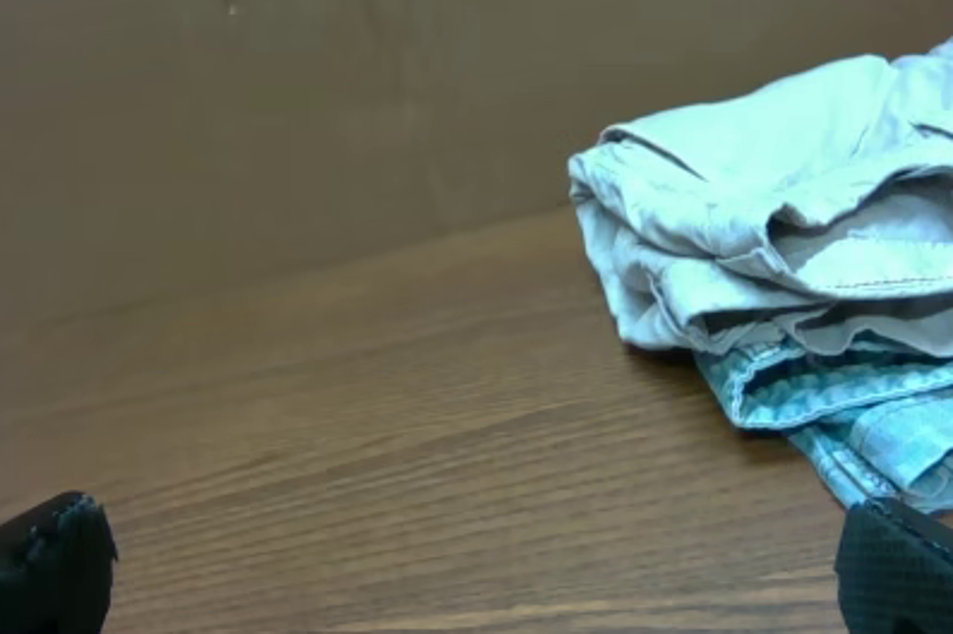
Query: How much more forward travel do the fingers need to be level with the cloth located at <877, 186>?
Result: Estimated 9.6 in.
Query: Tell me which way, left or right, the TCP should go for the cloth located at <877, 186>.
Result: I'd say right.
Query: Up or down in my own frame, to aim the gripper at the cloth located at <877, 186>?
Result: The gripper should go down.
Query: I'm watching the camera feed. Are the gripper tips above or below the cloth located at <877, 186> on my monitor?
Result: The gripper tips appear below the cloth located at <877, 186> in the photo.
